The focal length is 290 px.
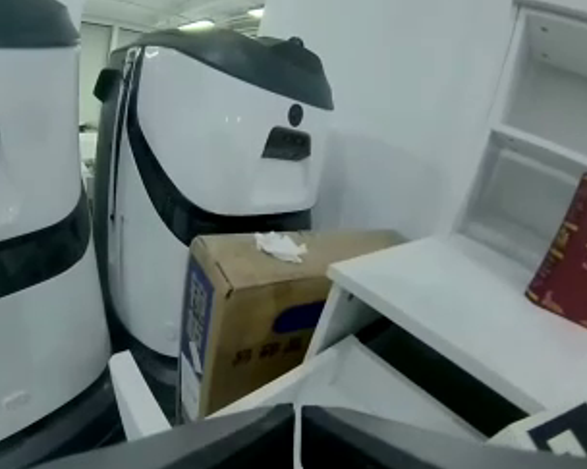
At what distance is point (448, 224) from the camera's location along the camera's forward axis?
1.874ft

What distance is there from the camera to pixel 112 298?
83.9 centimetres

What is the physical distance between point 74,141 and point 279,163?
463 mm

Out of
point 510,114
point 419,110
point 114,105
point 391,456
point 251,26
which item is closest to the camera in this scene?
point 391,456

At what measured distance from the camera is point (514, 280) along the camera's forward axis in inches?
18.22

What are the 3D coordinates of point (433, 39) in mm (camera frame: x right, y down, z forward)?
(428, -611, 772)

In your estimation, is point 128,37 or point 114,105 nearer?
point 114,105

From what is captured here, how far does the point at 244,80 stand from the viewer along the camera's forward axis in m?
0.573

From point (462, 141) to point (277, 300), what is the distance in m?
0.699

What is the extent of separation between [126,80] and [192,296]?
59.2 centimetres

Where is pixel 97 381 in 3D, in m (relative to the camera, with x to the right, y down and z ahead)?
(-0.517, 0.377, 0.624)

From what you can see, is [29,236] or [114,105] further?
[114,105]

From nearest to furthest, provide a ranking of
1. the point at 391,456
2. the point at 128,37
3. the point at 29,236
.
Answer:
the point at 391,456 < the point at 29,236 < the point at 128,37

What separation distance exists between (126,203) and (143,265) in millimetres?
167

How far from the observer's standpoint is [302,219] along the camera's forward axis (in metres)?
0.900

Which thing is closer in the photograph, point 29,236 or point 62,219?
point 29,236

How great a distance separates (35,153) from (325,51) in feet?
3.414

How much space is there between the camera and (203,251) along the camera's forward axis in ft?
1.522

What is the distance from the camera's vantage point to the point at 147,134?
62.6cm

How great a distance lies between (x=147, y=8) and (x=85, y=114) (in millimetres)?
2215

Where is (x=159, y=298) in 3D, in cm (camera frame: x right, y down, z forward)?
(-35.0, 16.2, 70.7)

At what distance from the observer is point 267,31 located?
4.129 feet

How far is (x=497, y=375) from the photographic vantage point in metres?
0.213
